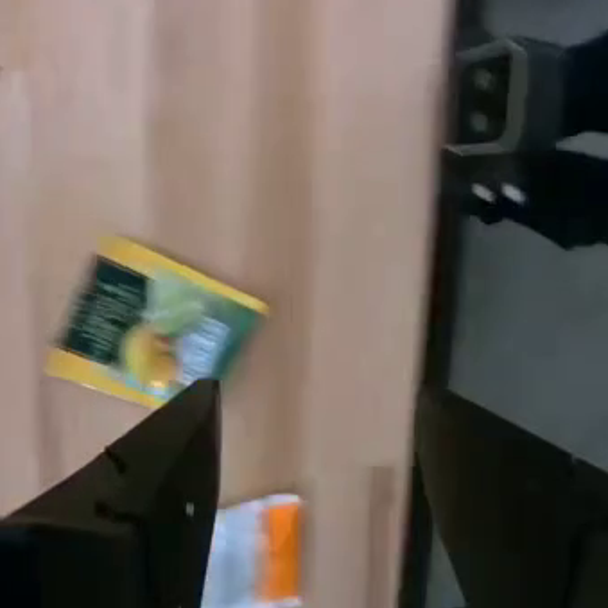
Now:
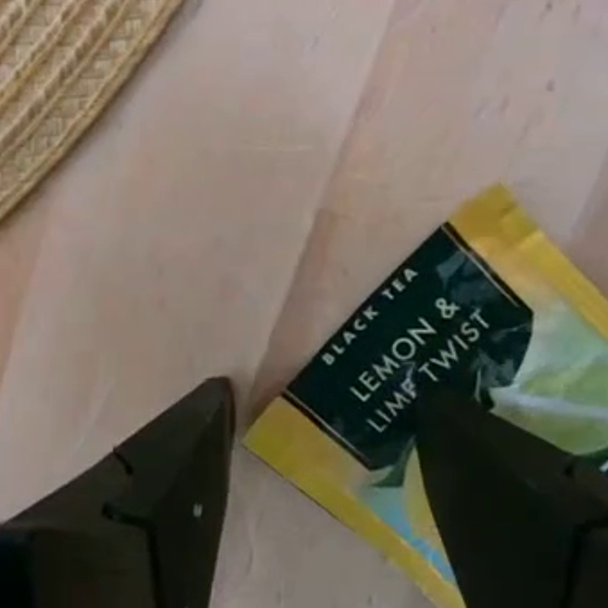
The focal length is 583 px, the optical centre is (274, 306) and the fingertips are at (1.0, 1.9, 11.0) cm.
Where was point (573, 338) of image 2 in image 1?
[165, 282]
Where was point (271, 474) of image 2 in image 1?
[69, 383]
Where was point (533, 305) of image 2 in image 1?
[144, 275]
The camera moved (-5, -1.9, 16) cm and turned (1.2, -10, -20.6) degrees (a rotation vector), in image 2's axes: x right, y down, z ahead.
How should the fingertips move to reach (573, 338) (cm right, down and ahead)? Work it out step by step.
Same point in image 1: (165, 282)
Lens distortion: small
With the camera's turn undone = (165, 282) rotated by (-1.2, 10, 20.6) degrees = (279, 276)
Parallax in x = 279 − 573 = -294 px
Pixels from centre = 279 − 274 = 5 px
Depth = (focal length × move right − pixels from centre × move ahead) ÷ parallax = (583 × (-5) − 5 × 16) ÷ (-294) = (-2915 − 80) ÷ (-294) = -2995 ÷ (-294) = 10.2 cm
Right of the camera = (x − centre x) × depth ÷ focal length = (573 − 274) × 10.2 ÷ 583 = 5.2 cm
Down from the camera = (y − centre y) × depth ÷ focal length = (338 − 306) × 10.2 ÷ 583 = 0.6 cm
Offset = (right, down, depth) − fingertips = (5.2, 0.6, 10.2) − (1.0, 1.9, 11.0) = (4.2, -1.3, -0.8) cm
Between the fingers? maybe
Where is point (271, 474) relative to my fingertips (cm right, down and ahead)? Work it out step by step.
Same point in image 1: (69, 383)
Lens distortion: small
With the camera's turn undone = (69, 383) rotated by (-1.2, 10, 20.6) degrees = (160, 335)
Parallax in y = 335 − 474 = -139 px
Pixels from centre = 335 − 306 = 29 px
Depth = (focal length × move down − pixels from centre × move ahead) ÷ parallax = (583 × (-1.9) − 29 × 16) ÷ (-139) = (-1107.7 − 464) ÷ (-139) = -1571.7 ÷ (-139) = 11.3 cm
Right of the camera = (x − centre x) × depth ÷ focal length = (271 − 274) × 11.3 ÷ 583 = -0.1 cm
Down from the camera = (y − centre y) × depth ÷ focal length = (474 − 306) × 11.3 ÷ 583 = 3.3 cm
Offset = (right, down, depth) − fingertips = (-0.1, 3.3, 11.3) − (1.0, 1.9, 11.0) = (-1.1, 1.4, 0.3) cm
Between the fingers? maybe
